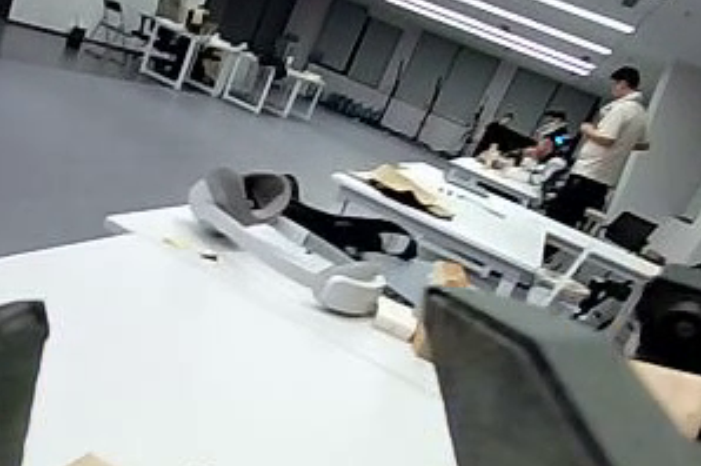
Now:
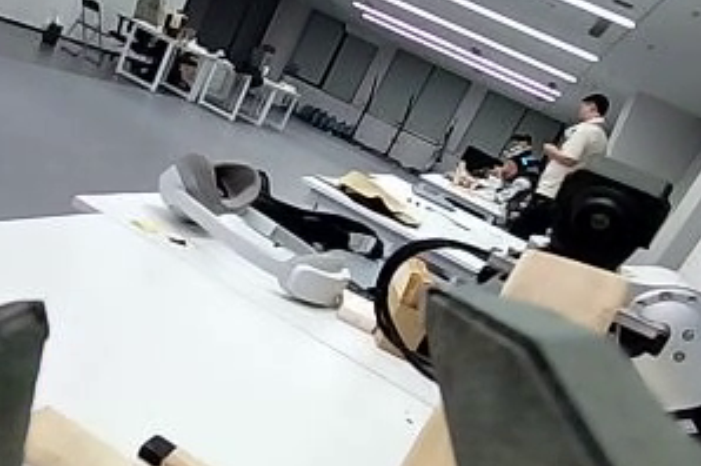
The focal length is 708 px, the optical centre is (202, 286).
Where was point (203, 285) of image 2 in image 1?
[237, 302]
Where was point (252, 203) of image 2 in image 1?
[283, 212]
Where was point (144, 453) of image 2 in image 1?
out of view
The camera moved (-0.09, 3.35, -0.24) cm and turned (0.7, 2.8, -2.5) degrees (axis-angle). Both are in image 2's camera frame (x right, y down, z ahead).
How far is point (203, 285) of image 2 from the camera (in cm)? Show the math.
In image 1: (237, 302)
Lens distortion: small
Without the rotation = (237, 302) rotated by (-0.7, -2.8, 2.5) degrees = (201, 311)
Shift in y = 311 - 285 = 26 px
Pixels from centre = 311 - 286 = 25 px
Depth = (focal length * move down - pixels from centre * move ahead) / shift = (708 * 3.35 - 25 * (-0.24)) / 26 = (2371.8 - (-6)) / 26 = 2377.8 / 26 = 91.5 cm
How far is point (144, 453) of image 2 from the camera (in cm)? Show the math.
In image 1: out of view, so can't triangulate
Estimated depth ~ 49.3 cm
